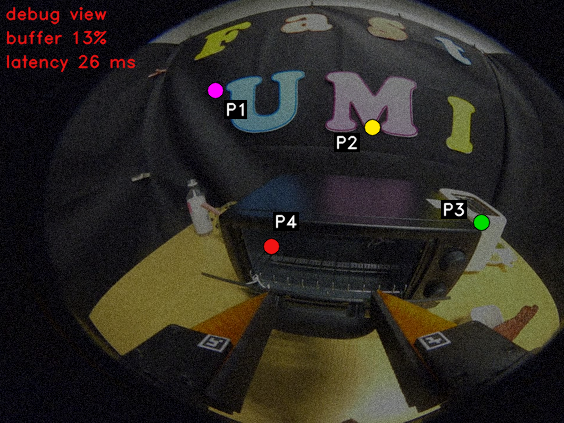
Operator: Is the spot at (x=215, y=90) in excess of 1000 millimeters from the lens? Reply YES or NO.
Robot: NO
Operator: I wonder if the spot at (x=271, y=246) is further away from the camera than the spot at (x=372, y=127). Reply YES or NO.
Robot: NO
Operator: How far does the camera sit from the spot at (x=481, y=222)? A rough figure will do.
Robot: about 208 millimeters
